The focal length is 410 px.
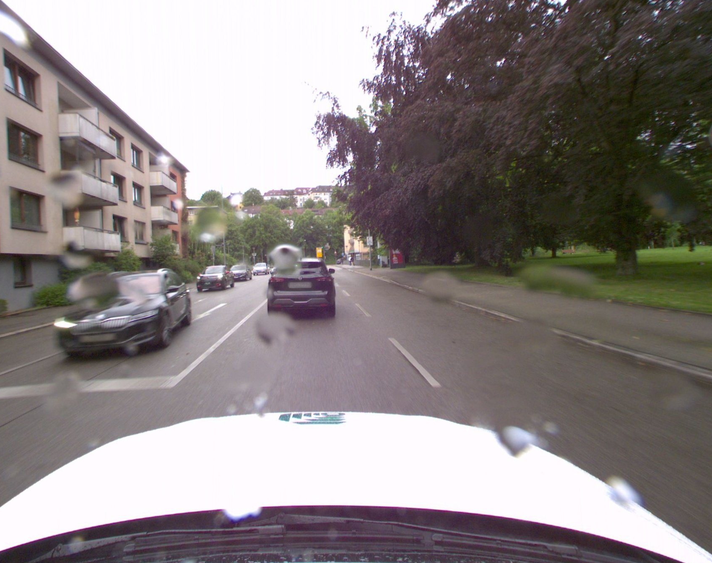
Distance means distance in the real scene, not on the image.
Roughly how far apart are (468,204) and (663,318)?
67.5 feet

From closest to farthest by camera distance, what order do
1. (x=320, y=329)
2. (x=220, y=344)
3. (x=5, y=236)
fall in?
(x=220, y=344) < (x=320, y=329) < (x=5, y=236)

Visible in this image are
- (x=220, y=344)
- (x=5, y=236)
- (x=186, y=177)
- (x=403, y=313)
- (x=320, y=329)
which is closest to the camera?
(x=220, y=344)

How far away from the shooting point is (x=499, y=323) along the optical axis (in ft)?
32.3

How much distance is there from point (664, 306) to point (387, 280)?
677 inches

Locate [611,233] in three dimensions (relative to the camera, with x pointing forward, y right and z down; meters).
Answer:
(15.68, 8.95, -1.75)

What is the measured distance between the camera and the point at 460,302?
1378cm

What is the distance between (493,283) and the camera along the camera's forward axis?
1846 centimetres

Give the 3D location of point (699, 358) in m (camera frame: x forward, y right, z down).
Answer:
(6.06, 4.47, 0.97)

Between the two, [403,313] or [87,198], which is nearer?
[403,313]

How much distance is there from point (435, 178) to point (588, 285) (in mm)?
7274

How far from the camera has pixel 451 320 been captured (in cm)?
1032

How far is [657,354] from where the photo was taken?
6450 millimetres

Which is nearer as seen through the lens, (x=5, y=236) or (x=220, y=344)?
(x=220, y=344)

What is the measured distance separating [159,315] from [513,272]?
65.3 feet

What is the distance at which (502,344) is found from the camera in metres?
7.54

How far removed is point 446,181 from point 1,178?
18.9 metres

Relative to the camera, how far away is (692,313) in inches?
359

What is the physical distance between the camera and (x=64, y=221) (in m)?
19.9

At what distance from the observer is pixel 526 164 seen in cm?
2033

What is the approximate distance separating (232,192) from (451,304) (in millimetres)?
32194

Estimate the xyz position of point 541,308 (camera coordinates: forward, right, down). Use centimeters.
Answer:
(1115, 465, 64)
